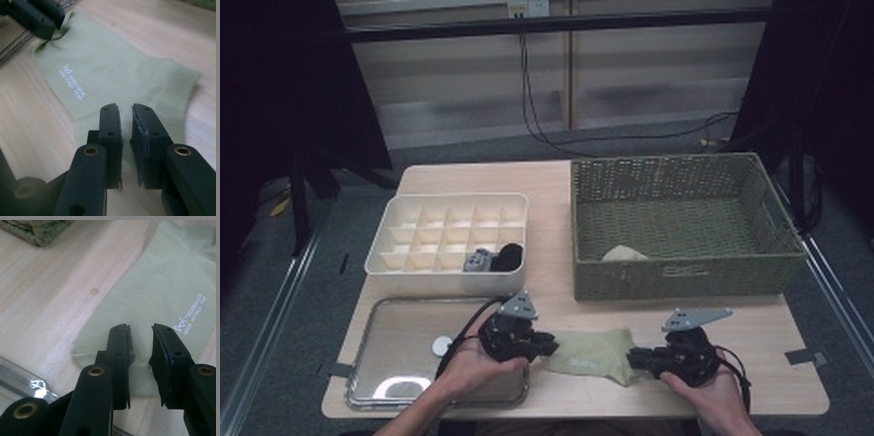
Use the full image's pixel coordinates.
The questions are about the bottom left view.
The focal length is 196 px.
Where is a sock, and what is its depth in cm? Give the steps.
Position in the image: (165, 291)
Edge pixels: (120, 279), (209, 333)
Span in the image = √((209 − 120)² + (333 − 279)²) = 104 px
Real span ≈ 7.6 cm
Distance from the camera = focal length × real span ÷ span in the image = 196 × 7.6 ÷ 104 = 14.3 cm
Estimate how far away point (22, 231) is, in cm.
13.9
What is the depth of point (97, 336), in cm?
12.0
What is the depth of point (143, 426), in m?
0.106
